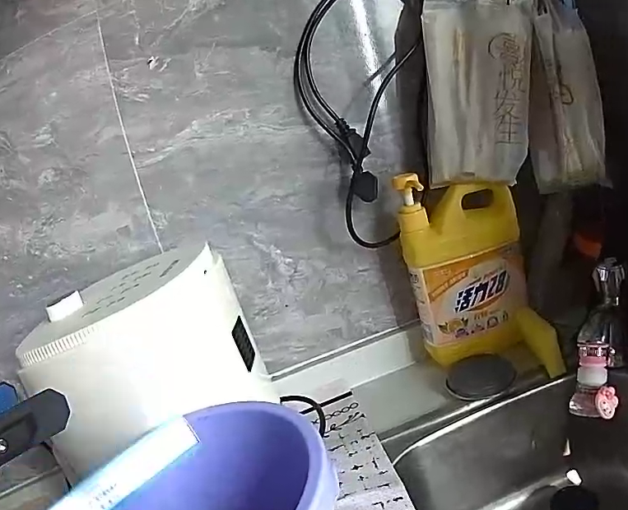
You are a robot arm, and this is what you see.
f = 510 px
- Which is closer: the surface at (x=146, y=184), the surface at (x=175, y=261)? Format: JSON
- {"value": "surface at (x=175, y=261)"}
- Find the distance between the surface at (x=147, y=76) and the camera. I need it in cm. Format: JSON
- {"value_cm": 53.7}
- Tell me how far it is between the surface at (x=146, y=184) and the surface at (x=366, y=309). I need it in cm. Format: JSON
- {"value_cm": 31.5}
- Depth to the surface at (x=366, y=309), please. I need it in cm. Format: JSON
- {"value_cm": 63.9}
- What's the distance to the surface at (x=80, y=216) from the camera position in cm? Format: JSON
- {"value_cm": 55.5}
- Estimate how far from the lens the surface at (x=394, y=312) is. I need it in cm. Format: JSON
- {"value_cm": 64.7}
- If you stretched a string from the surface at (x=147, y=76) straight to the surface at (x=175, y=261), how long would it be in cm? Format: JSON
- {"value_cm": 23.3}
